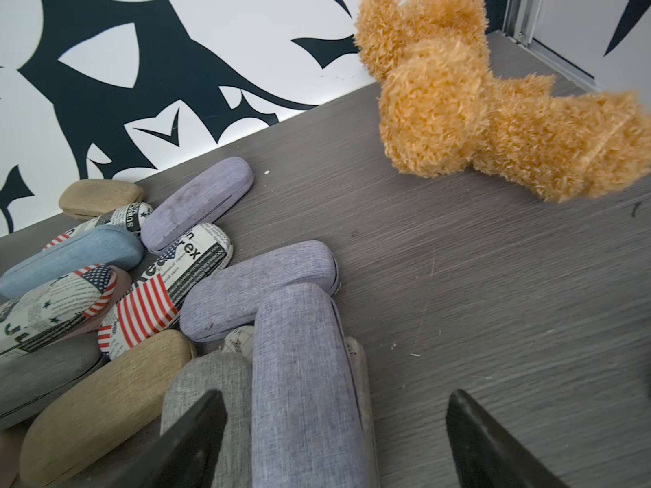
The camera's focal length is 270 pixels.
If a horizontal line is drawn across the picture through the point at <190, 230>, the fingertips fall below it.
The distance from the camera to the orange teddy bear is 0.189 meters.
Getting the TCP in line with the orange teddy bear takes 0.158 meters right and 0.061 meters up.
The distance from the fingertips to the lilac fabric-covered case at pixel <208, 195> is 0.314 meters.
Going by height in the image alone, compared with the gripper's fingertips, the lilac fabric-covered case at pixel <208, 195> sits higher.
